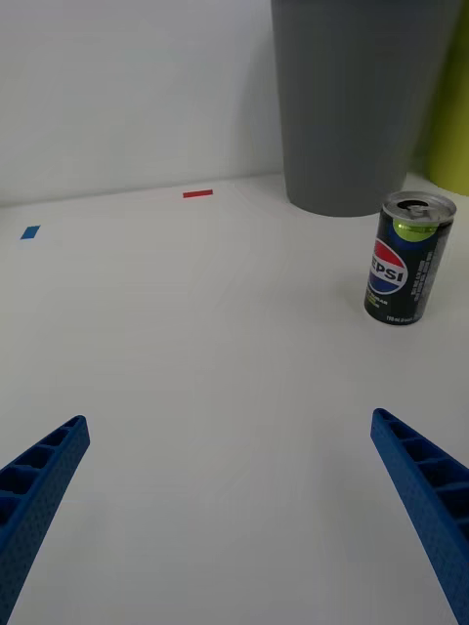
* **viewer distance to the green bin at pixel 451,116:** 488 mm
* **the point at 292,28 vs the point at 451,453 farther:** the point at 292,28
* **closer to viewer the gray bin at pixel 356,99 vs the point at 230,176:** the gray bin at pixel 356,99
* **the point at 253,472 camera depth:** 237 mm
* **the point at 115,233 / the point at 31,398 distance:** 275 mm
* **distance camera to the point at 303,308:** 366 mm
